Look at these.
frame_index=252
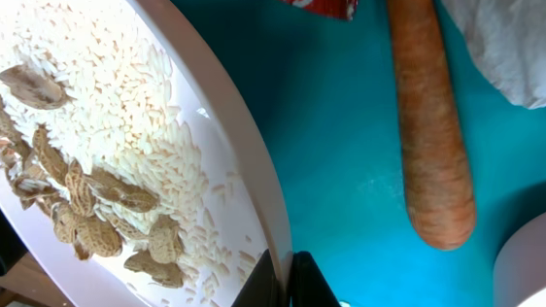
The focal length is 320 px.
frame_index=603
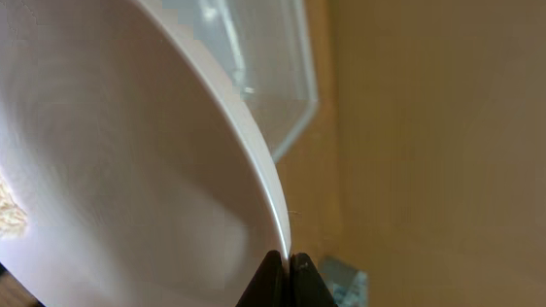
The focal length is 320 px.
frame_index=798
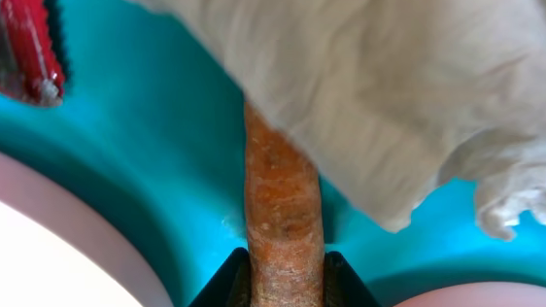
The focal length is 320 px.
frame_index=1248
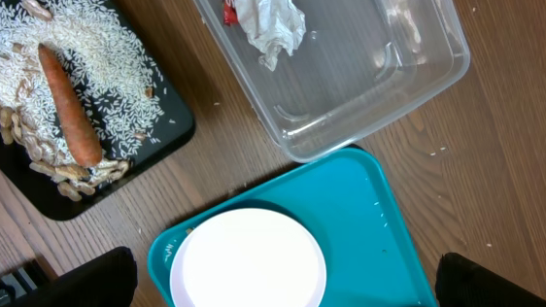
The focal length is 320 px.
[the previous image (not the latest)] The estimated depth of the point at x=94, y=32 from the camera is 2.9 inches.
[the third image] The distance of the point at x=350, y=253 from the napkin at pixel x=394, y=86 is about 2.4 inches.
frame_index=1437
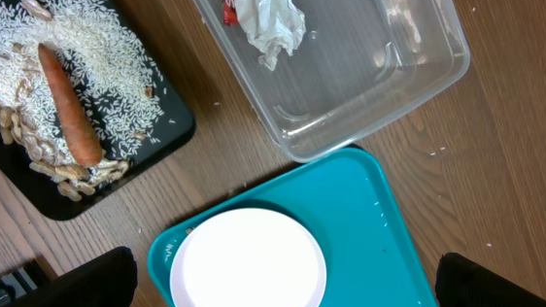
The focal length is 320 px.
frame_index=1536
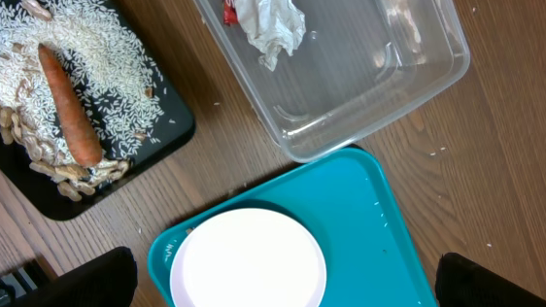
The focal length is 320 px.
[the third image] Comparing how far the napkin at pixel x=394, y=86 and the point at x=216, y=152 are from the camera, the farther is the point at x=216, y=152.
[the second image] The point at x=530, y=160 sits 19.4 inches from the camera.
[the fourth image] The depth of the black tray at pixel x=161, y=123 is 14.0 inches.
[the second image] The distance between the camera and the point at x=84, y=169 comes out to 6.1 inches.
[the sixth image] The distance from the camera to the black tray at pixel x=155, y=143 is 13.9 inches.
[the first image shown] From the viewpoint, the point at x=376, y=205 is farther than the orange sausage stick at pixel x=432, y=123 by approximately 1.9 inches.
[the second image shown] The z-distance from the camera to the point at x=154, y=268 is 6.0 inches.
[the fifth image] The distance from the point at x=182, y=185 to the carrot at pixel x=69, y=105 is 5.4 inches.
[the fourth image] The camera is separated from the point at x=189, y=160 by 14.5 inches.
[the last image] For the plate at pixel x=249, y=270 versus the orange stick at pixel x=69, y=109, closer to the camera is the orange stick.
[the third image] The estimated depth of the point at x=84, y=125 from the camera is 3.4 inches.
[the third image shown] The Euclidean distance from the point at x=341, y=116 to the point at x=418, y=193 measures 1.1 inches.
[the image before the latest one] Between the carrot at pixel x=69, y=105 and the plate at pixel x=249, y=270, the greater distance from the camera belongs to the plate.
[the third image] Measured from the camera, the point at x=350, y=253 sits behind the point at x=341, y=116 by 1.3 inches.
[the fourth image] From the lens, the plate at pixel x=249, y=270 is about 15.5 inches away.
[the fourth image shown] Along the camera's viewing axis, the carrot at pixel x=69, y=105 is 12.8 inches out.
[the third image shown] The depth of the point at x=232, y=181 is 3.7 inches.
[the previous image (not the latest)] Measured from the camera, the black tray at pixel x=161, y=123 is 13.7 inches away.
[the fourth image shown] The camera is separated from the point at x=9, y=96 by 13.1 inches.
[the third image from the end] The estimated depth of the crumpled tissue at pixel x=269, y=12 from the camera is 11.7 inches.
